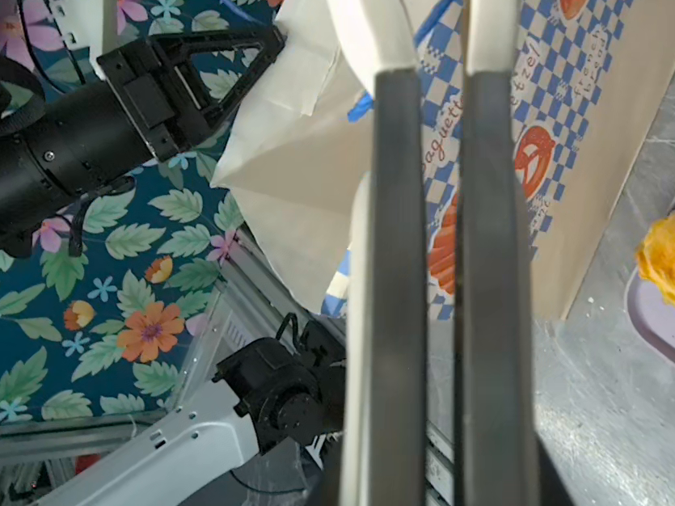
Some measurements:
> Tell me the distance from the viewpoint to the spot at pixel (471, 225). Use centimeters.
6.9 cm.
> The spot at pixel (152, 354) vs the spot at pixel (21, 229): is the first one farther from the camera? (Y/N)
Y.
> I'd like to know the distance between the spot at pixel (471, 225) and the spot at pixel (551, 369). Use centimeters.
45.3 cm.
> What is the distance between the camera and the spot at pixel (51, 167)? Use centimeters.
34.1 cm.
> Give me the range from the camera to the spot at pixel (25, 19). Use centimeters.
59.4 cm.
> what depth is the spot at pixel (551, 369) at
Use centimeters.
47.7 cm.
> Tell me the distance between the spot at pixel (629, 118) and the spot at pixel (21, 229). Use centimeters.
42.3 cm.
